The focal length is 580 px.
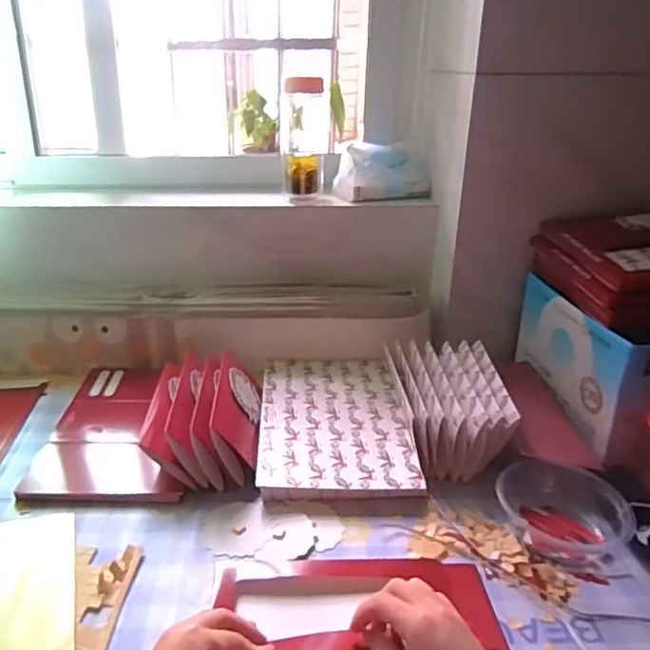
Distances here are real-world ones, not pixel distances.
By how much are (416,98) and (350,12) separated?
13.38 inches

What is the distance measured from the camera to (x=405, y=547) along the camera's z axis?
0.565 meters

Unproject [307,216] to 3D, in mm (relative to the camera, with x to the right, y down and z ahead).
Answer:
(-40, -241, 1261)

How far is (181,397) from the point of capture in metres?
0.652

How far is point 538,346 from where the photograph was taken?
78.2 centimetres

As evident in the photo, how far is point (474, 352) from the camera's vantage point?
0.764m

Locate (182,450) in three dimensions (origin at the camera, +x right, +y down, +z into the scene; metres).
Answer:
(-0.151, 0.133, 0.610)

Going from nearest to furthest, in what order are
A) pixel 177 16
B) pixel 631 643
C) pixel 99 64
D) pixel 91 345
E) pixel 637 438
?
pixel 631 643
pixel 637 438
pixel 91 345
pixel 99 64
pixel 177 16

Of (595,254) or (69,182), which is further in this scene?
(69,182)

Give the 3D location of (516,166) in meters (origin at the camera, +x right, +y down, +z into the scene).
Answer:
(0.254, -0.212, 0.780)

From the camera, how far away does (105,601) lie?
491mm

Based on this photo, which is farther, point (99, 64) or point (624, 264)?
point (99, 64)

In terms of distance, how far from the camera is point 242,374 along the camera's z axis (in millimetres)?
721

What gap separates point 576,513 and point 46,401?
2.124ft

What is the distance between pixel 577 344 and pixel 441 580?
1.041ft

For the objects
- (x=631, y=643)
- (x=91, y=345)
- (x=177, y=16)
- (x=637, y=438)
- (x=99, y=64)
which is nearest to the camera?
(x=631, y=643)

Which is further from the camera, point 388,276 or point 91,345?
point 388,276

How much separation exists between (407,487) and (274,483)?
0.138m

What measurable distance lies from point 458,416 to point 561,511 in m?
0.132

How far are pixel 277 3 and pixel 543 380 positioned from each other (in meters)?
0.885

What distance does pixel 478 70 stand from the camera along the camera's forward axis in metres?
0.706

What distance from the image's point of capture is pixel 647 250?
679mm

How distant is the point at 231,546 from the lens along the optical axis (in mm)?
551
